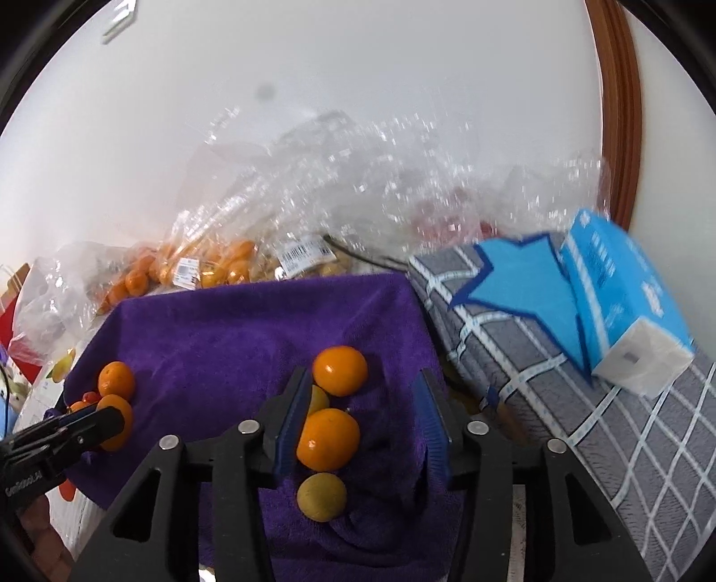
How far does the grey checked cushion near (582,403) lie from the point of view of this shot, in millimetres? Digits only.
105
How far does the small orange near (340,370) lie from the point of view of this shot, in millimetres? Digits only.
158
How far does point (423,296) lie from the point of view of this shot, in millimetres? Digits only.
194
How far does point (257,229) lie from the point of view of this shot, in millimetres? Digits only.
309
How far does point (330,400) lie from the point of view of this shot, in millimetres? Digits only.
165
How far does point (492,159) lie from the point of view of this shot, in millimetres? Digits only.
309
